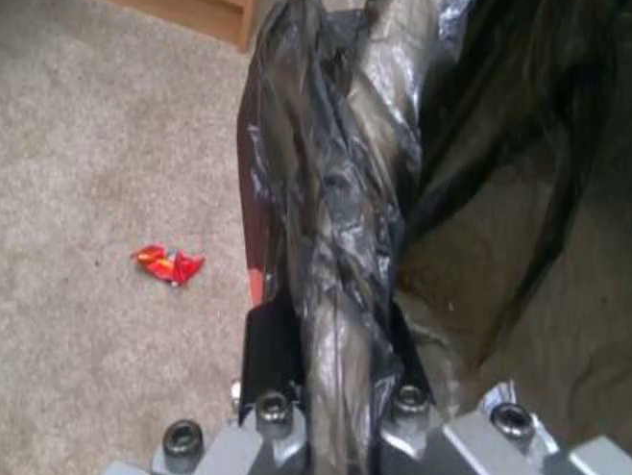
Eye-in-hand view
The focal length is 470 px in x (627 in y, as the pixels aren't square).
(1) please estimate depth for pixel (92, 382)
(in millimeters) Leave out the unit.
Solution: 418
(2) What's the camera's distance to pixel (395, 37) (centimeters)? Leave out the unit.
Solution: 13.7
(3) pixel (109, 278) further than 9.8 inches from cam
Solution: Yes.
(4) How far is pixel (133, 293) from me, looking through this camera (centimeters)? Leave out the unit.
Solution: 48.6
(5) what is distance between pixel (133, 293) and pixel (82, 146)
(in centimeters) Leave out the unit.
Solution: 18.6
